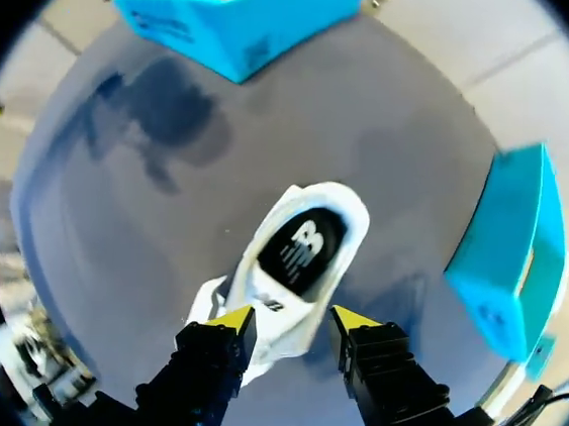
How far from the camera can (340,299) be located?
246 millimetres

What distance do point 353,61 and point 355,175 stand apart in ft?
0.64

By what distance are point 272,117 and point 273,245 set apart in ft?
0.53

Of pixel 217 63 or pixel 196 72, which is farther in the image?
pixel 196 72

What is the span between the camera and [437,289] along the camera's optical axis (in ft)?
0.83

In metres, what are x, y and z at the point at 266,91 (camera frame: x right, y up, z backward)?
(-0.026, 0.164, -0.253)

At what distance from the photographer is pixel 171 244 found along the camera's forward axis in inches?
9.44

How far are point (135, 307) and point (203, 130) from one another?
26.6cm

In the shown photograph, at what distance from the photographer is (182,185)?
9.60 inches

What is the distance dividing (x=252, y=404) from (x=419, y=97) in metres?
0.57

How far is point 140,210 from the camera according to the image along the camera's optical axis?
0.24 meters

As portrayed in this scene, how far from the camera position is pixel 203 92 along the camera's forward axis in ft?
0.82

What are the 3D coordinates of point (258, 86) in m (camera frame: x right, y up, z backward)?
(-0.037, 0.174, -0.253)

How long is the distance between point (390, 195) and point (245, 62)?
25.4 cm

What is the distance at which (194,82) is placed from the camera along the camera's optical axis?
9.83 inches

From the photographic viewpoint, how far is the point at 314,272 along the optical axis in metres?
0.20

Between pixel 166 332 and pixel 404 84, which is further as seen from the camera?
pixel 404 84

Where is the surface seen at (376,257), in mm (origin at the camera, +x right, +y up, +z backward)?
(118, -56, -250)

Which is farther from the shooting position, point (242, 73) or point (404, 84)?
point (404, 84)

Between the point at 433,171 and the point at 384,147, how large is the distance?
9.1cm

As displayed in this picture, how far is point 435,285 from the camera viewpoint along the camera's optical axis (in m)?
0.25
